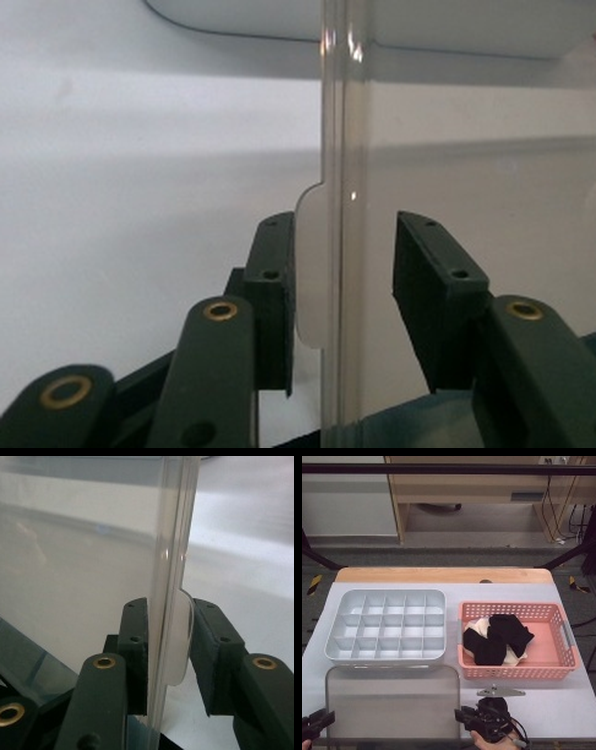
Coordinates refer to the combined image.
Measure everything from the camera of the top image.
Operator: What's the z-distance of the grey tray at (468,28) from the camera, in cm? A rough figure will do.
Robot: 22 centimeters
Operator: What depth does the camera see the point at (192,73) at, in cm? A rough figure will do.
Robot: 17 centimeters
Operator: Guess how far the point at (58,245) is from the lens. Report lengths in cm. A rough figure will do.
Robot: 12 centimeters
